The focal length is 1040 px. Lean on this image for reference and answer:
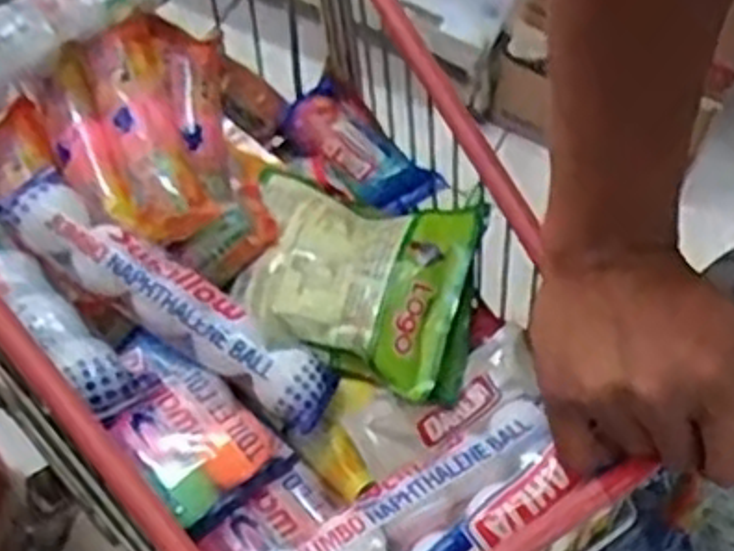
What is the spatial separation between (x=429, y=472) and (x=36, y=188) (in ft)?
0.830

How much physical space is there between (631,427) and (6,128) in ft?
1.301

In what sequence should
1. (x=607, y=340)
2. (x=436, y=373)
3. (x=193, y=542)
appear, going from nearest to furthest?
1. (x=607, y=340)
2. (x=193, y=542)
3. (x=436, y=373)

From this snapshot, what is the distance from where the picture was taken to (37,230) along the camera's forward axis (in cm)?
56.6

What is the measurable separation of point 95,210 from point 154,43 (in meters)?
0.110

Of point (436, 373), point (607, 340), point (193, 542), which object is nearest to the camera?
point (607, 340)

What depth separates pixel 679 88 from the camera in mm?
424

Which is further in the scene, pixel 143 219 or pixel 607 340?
pixel 143 219

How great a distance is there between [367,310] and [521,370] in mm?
95

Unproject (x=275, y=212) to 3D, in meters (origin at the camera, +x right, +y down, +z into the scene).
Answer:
(-0.051, -0.034, 0.601)

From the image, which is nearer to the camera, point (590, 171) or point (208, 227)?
point (590, 171)

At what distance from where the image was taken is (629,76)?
416 mm

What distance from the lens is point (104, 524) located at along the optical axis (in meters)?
0.664

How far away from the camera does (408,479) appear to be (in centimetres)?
51.4

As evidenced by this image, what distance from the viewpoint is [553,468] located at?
0.493 meters

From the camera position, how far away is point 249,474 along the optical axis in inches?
20.65

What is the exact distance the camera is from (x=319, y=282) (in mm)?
574

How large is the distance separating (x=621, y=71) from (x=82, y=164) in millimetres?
323

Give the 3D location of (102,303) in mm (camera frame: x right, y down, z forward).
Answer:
(-143, 16, 579)

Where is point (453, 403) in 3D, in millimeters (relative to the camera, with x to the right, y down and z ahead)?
(47, 71, 566)

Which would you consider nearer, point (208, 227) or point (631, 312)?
point (631, 312)

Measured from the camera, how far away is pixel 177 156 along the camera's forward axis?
22.86 inches

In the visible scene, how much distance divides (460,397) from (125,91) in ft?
0.821
